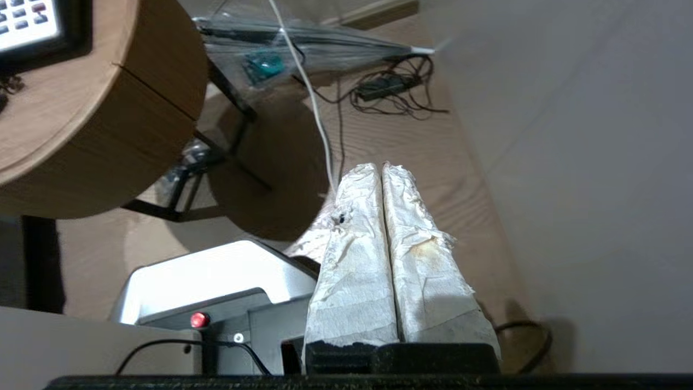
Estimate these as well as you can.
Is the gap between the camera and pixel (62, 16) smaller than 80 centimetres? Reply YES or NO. YES.
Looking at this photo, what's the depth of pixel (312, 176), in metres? Looks like 0.972 metres.
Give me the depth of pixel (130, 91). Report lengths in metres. 0.403 metres, roughly.
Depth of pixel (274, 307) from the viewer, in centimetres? I'd estimate 64.5 centimetres.
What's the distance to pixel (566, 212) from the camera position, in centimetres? It's roughly 48.2 centimetres from the lens.
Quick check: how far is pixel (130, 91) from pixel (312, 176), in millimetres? They're about 594 millimetres apart.
